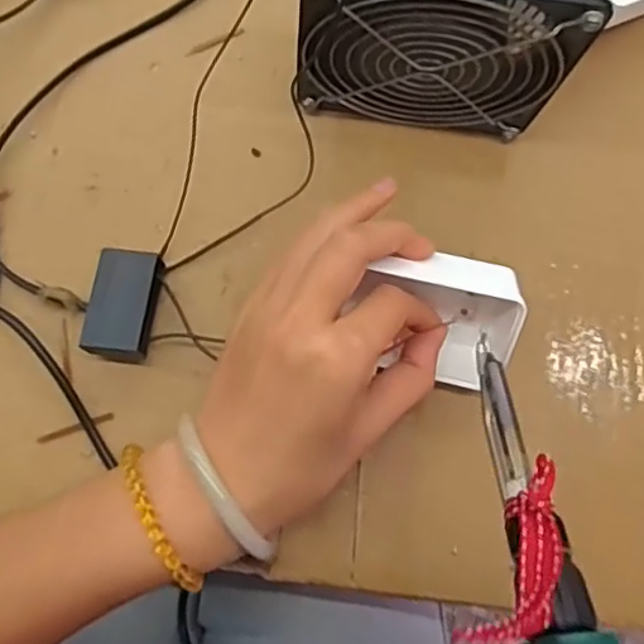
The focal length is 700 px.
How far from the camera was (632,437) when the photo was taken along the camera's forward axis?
35.6 cm

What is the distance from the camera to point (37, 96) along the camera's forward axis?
1.168ft

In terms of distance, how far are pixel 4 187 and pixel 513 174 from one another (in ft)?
0.874

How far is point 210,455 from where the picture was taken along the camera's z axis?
0.958 ft

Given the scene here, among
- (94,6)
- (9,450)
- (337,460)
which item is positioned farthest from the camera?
(94,6)

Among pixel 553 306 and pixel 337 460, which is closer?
pixel 337 460

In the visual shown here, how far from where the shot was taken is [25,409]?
33.5 centimetres

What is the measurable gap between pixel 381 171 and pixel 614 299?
12.9cm

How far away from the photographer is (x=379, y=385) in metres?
0.311

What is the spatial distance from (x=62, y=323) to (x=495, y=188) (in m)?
0.229

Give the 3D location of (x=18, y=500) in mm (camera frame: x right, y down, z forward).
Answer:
(-138, 77, 329)

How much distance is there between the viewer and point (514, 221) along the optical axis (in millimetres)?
363

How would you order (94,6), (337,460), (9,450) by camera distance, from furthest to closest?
(94,6) → (9,450) → (337,460)

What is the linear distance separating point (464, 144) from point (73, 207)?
207 mm

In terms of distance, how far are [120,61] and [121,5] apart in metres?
0.037

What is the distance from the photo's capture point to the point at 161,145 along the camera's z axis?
1.172ft

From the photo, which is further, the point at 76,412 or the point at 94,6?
the point at 94,6

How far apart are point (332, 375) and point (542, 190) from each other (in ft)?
0.563

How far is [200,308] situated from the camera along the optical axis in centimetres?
34.8

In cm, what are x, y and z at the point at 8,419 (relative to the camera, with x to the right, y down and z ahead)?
(-14.8, 4.4, 33.5)

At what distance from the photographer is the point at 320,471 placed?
292 mm

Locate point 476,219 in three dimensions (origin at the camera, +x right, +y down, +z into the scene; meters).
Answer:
(0.078, -0.055, 0.362)
